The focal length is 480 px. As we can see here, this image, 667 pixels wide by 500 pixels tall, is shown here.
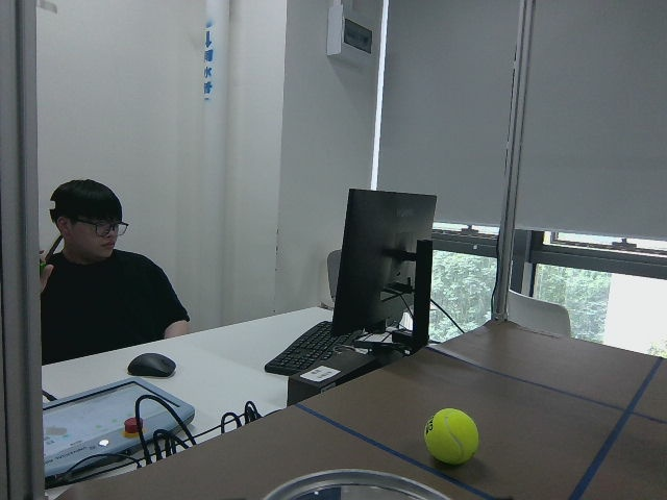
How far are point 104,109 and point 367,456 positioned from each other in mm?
2237

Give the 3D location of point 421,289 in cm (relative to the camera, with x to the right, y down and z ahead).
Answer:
(21.6, 9.1, 118.6)

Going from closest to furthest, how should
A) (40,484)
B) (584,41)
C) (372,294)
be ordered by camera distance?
1. (40,484)
2. (372,294)
3. (584,41)

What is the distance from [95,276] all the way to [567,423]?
4.579 ft

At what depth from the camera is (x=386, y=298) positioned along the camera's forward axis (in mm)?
1216

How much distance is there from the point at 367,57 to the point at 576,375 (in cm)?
216.7

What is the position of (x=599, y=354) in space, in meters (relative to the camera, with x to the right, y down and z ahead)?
(0.611, 0.236, 1.109)

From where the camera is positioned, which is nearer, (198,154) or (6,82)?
(6,82)

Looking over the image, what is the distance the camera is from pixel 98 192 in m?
1.53

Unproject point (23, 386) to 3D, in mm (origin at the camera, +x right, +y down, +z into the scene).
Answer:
(-289, 126, 448)

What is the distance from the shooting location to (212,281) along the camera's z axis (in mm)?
2583

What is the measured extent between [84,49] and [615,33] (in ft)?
7.86

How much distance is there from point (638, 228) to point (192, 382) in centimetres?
205.4

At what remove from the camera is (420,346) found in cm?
120.2

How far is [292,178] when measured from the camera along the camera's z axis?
2390 millimetres

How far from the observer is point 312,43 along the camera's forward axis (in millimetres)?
2357

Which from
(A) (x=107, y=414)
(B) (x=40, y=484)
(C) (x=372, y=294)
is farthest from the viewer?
(C) (x=372, y=294)

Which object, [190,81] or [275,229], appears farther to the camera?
[190,81]

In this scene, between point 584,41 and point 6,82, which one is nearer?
point 6,82

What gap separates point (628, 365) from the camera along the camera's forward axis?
104.7 centimetres

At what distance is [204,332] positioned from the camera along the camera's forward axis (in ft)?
4.77

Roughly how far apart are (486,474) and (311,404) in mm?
286

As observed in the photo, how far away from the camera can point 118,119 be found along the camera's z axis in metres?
2.36
